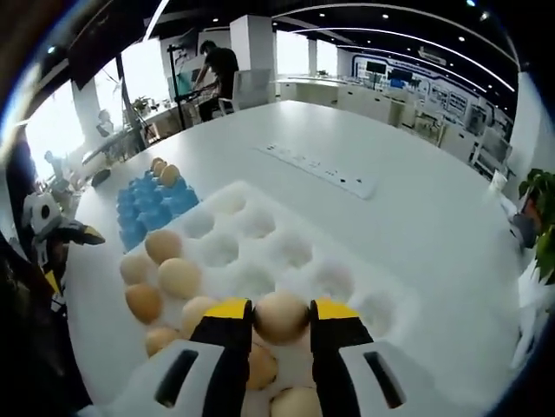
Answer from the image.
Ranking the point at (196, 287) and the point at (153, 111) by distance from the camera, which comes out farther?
point at (153, 111)

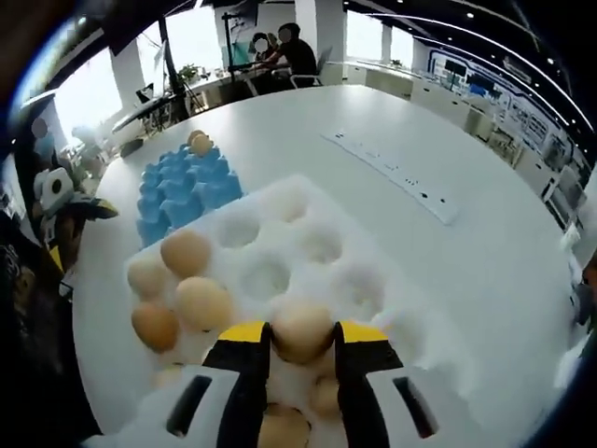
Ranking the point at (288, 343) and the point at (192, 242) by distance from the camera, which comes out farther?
point at (192, 242)

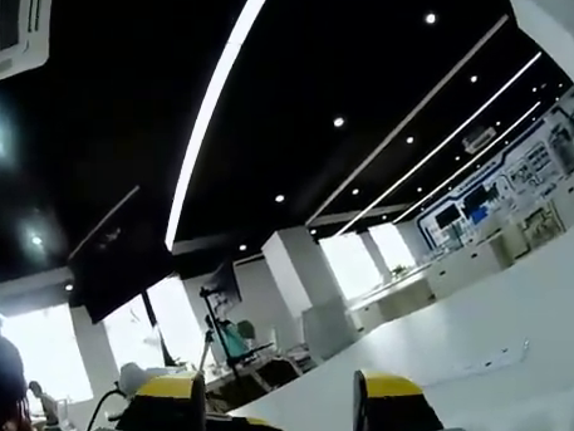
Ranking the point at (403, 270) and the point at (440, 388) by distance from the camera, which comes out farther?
point at (403, 270)

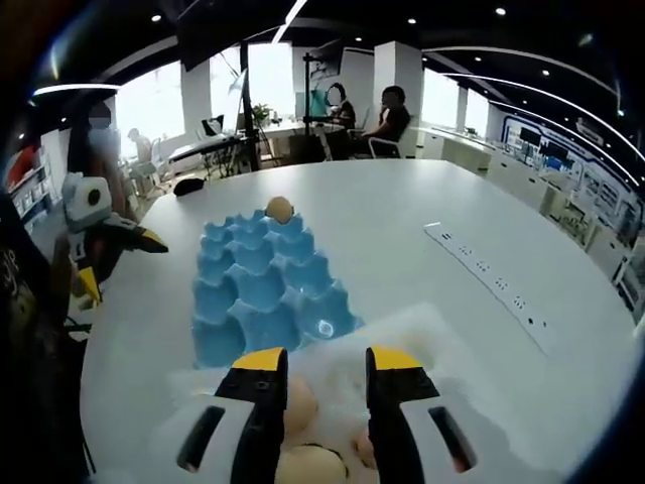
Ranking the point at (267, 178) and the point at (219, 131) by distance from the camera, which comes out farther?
point at (219, 131)

